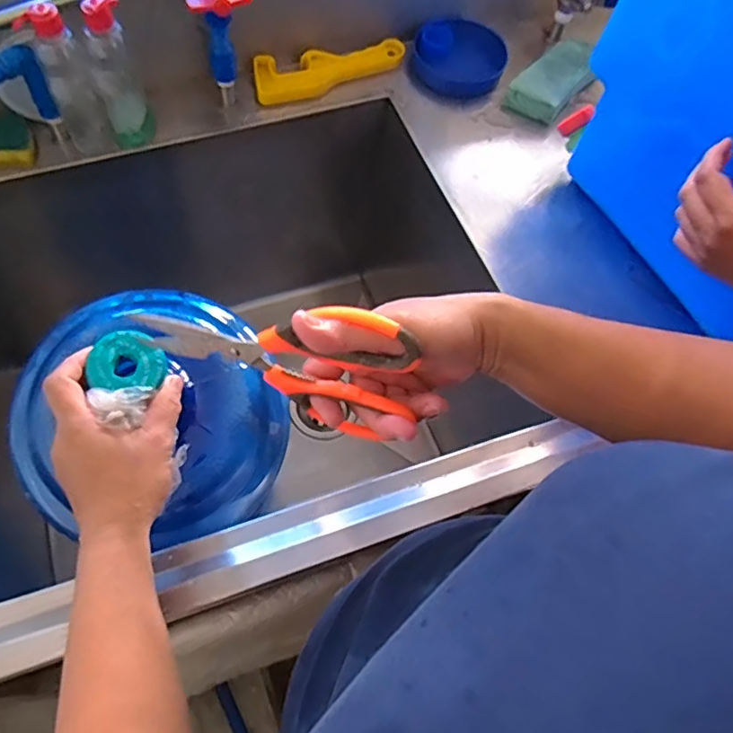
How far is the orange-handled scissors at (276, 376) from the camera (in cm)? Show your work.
Edge pixels: (130, 318), (369, 428)
Physical size parallel to the image plane ≈ 17.0 cm
Size in the image = √((369 − 130)² + (428 − 318)²) = 263 px
Focal length ≈ 590 px
Depth = focal length × physical size / size in the image = 590 × 17.0 / 263 = 38.1 cm
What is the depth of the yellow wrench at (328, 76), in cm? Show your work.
Edge pixels: (253, 81), (402, 62)
Physical size parallel to the image plane ≈ 19.2 cm
Size in the image = √((402 − 253)² + (81 − 62)²) = 150 px
Depth = focal length × physical size / size in the image = 590 × 19.2 / 150 = 75.5 cm
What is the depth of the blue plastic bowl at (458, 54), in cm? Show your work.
Edge pixels: (408, 61), (508, 60)
Physical size parallel to the image plane ≈ 13.0 cm
Size in the image = √((508 − 408)² + (61 − 60)²) = 100 px
Depth = focal length × physical size / size in the image = 590 × 13.0 / 100 = 76.7 cm
